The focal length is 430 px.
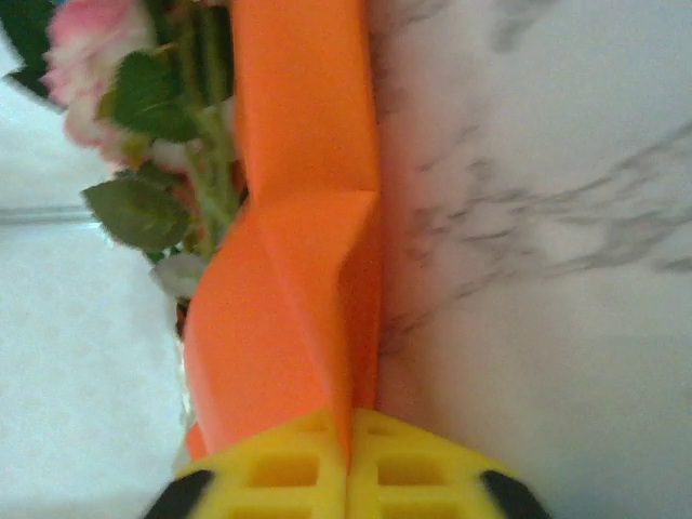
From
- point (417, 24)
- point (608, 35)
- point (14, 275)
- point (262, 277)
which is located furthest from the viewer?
point (14, 275)

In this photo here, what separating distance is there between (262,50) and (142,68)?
72 mm

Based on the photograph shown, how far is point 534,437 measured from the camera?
0.210 ft

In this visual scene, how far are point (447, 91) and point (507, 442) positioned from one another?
0.06 m

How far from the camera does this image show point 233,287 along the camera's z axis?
0.13 meters

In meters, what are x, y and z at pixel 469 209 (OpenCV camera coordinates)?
(0.021, -0.009, 0.071)

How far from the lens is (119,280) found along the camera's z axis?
0.73 m

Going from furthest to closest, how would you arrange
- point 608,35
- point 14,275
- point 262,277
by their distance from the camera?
point 14,275 > point 262,277 > point 608,35

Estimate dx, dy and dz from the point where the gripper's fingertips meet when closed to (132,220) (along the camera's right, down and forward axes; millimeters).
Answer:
(-87, -53, 78)

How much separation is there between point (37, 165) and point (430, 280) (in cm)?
59.1

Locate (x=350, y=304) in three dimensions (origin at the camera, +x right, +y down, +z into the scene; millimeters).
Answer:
(1, 8, 79)

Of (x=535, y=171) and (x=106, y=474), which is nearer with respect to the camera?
(x=535, y=171)

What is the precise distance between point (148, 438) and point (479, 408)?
2.545 feet

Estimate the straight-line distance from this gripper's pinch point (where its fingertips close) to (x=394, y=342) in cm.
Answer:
2.1

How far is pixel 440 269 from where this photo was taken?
0.262 ft

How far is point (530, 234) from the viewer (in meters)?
0.06

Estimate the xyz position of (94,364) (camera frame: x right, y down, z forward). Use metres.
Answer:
(-0.411, 0.167, 0.691)

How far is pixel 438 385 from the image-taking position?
0.08 meters

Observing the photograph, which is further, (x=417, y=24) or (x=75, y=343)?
(x=75, y=343)

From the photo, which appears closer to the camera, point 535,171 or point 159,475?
point 535,171

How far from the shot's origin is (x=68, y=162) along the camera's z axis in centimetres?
51.5

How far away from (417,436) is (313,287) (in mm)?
32

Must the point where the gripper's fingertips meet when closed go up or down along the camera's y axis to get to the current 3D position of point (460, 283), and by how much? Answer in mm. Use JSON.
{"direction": "up", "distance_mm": 32}

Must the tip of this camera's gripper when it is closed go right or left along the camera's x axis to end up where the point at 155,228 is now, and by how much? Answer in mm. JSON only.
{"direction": "left", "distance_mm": 78}

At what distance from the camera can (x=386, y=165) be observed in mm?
90

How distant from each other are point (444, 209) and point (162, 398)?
2.531 ft

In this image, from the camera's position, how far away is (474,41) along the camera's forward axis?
6.6 cm
